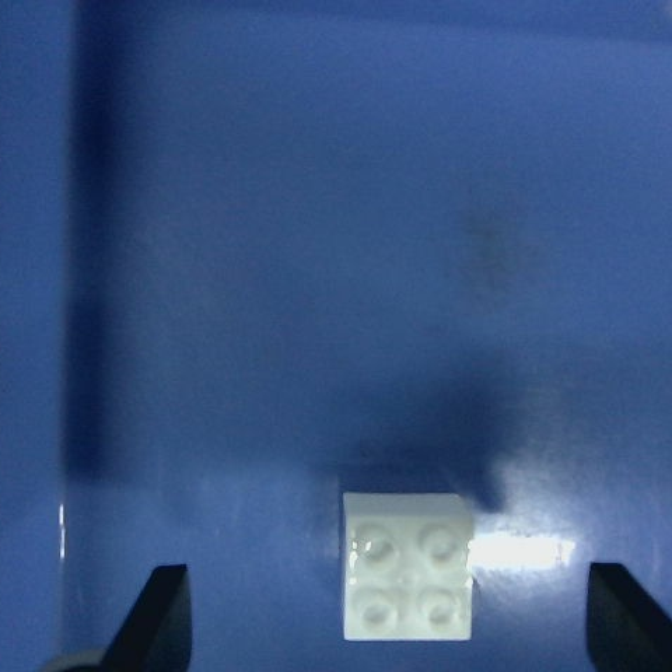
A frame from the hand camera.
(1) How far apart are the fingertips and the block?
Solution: 0.004 m
